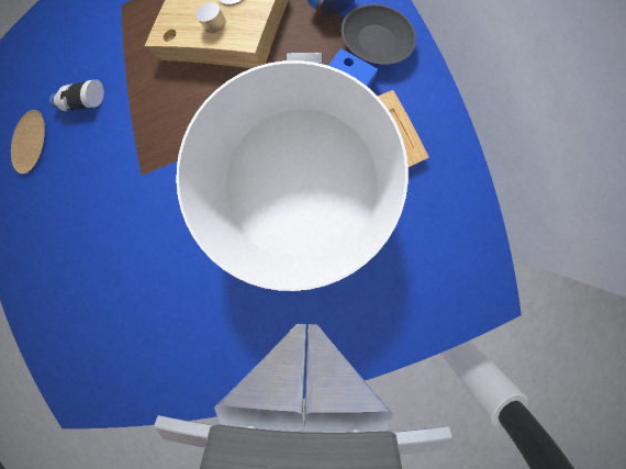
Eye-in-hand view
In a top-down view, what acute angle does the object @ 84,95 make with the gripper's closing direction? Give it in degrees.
4
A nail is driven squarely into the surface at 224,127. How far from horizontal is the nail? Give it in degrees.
1
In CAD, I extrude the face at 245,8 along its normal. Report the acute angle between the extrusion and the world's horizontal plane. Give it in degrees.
89
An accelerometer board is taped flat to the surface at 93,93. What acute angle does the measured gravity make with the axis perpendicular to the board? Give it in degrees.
90
